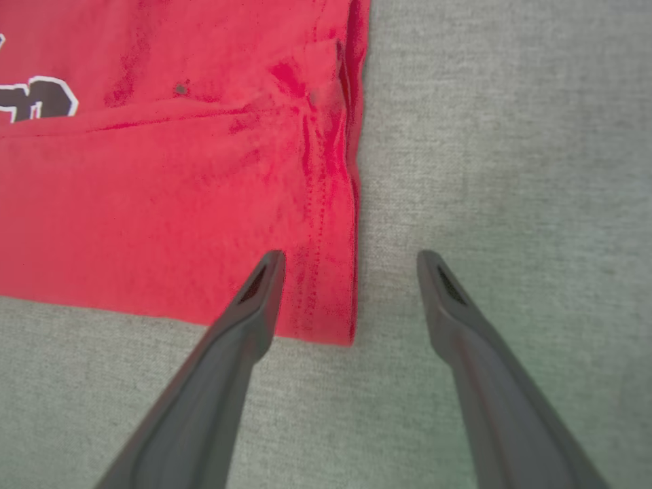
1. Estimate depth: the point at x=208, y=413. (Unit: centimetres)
From where the picture was taken, the point at x=208, y=413 is about 6.3 cm away.
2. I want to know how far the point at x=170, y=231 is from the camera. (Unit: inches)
In camera coordinates, the point at x=170, y=231 has a depth of 5.7 in.
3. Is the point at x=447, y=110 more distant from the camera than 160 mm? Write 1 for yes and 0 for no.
0
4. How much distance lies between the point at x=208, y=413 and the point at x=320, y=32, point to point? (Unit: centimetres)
The real-world distance between the point at x=208, y=413 and the point at x=320, y=32 is approximately 13.4 cm.
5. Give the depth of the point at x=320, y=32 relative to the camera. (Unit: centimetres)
The point at x=320, y=32 lies at roughly 12.9 cm from the camera.
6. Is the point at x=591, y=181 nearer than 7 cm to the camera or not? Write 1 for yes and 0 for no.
0
